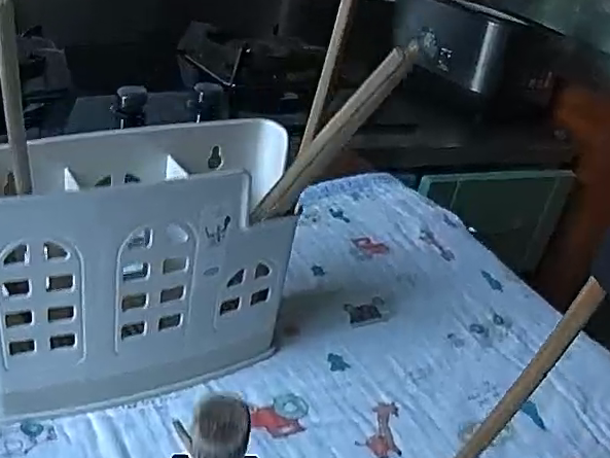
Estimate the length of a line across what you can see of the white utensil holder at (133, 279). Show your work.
Real size ~ 15.6 cm
Edges: (112, 131), (150, 396)
Size in pixels = sqrt((150 - 112)**2 + (396 - 131)**2) = 268 px
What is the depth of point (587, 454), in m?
0.372
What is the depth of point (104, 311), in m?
0.328
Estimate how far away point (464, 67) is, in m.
0.965
